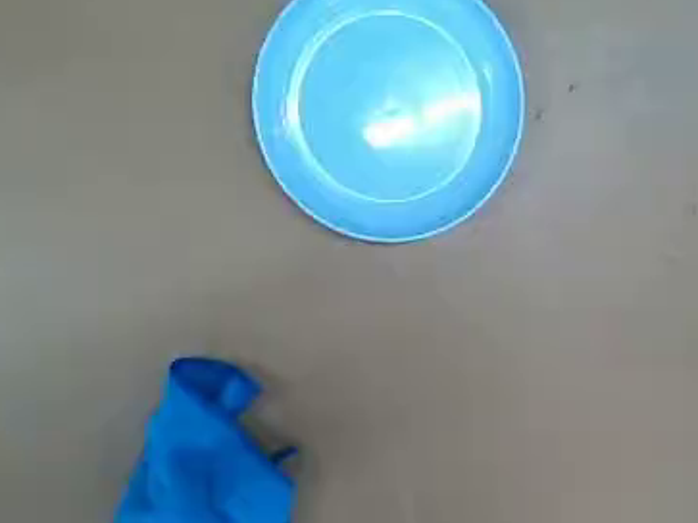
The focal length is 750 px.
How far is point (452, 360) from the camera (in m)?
0.61
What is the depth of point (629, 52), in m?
0.57
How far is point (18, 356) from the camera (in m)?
0.58
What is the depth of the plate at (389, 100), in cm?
55.1
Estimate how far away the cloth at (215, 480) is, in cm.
57.4
